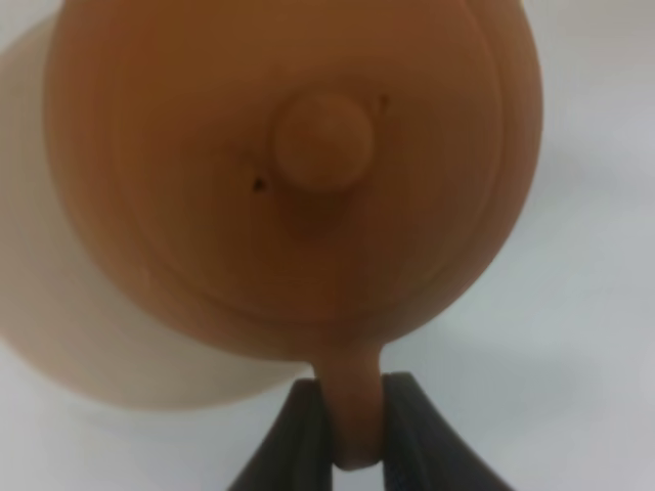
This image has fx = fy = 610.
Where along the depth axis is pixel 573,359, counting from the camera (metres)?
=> Roughly 0.228m
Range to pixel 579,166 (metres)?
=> Roughly 0.199m
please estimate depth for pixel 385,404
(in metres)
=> Roughly 0.106m
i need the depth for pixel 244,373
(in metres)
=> Roughly 0.187m
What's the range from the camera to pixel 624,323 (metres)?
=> Roughly 0.229m
